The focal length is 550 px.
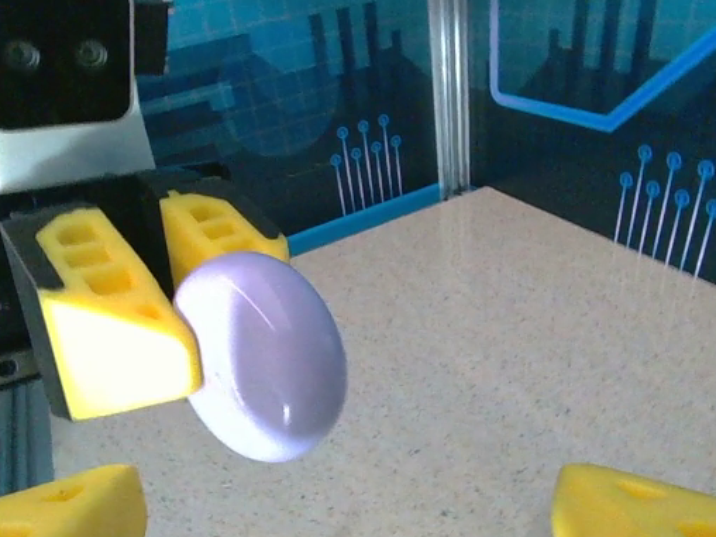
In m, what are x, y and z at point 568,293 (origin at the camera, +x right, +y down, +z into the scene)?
(0.245, 0.030, 0.649)

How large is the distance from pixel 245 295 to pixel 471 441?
41.5 cm

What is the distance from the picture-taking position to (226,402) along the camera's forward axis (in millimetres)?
117

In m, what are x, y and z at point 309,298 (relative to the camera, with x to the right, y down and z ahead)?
(-0.010, 0.006, 0.112)

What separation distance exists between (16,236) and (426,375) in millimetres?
465

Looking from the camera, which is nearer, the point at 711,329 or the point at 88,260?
the point at 88,260

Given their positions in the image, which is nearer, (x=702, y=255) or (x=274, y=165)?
(x=702, y=255)

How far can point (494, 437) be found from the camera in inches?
18.88

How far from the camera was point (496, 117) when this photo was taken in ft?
2.85

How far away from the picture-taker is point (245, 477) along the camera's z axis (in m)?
0.47

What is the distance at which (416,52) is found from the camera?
867mm

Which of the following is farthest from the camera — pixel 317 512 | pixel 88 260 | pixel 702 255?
pixel 702 255

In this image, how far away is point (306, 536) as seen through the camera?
1.372 feet

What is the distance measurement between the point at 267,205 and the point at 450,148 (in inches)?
12.97

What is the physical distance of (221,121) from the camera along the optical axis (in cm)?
76.5

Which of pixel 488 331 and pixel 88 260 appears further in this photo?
pixel 488 331

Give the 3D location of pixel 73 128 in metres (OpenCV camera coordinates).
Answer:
(-0.092, -0.045, 0.176)

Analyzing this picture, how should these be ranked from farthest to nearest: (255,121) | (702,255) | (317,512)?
(255,121), (702,255), (317,512)

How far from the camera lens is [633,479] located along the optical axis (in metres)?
0.08

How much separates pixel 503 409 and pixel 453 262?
0.27 metres

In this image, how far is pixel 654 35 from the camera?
0.60 m

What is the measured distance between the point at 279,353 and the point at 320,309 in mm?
12

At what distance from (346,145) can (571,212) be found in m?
0.35
